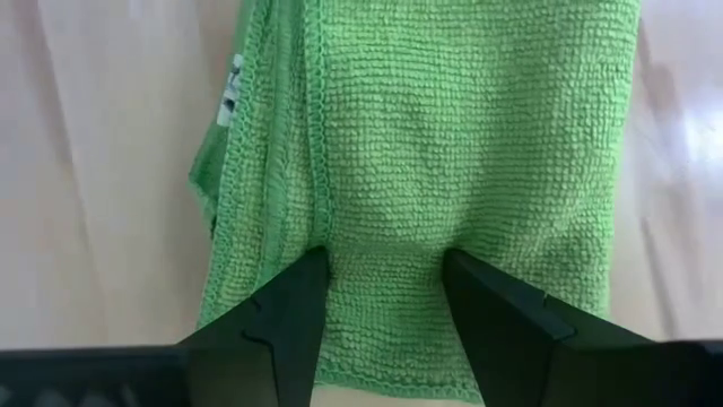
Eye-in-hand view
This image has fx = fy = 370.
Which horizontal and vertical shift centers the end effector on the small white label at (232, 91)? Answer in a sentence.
You point straight at the small white label at (232, 91) after moving 43 millimeters left and 49 millimeters up.

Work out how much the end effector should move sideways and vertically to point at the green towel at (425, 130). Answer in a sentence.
Getting the TCP in line with the green towel at (425, 130) takes 6 millimeters right and 40 millimeters up.

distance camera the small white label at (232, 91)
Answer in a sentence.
The small white label at (232, 91) appears at a camera distance of 94 millimeters.

